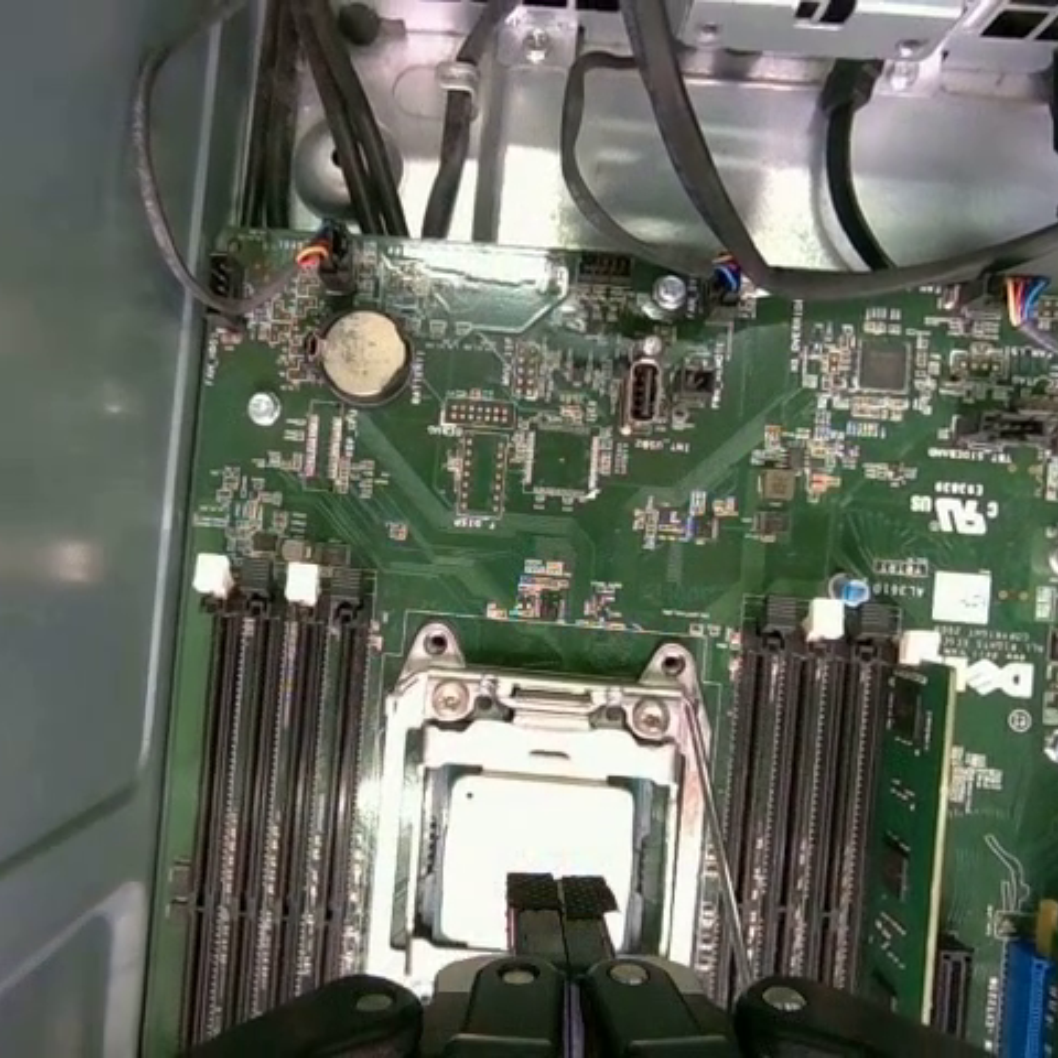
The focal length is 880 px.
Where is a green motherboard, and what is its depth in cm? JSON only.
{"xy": [558, 468], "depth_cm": 20.7}
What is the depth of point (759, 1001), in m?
0.097
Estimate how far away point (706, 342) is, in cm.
20.7
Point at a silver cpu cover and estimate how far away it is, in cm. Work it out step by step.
Pixel: (519, 772)
Opposite edges: (380, 803), (701, 829)
Apparent size = √((701 − 380)² + (829 − 803)²) = 322 px
Real size ≈ 7.5 cm
Depth = focal length × real size / apparent size = 880 × 7.5 / 322 = 20.5 cm
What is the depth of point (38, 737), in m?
0.157
